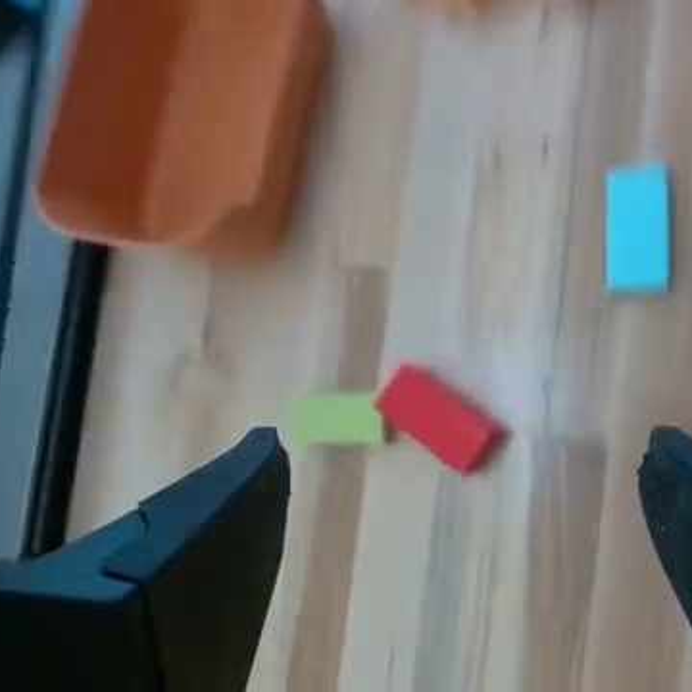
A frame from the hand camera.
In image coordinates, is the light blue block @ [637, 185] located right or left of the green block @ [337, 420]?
right
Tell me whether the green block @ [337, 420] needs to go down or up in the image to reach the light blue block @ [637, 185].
up
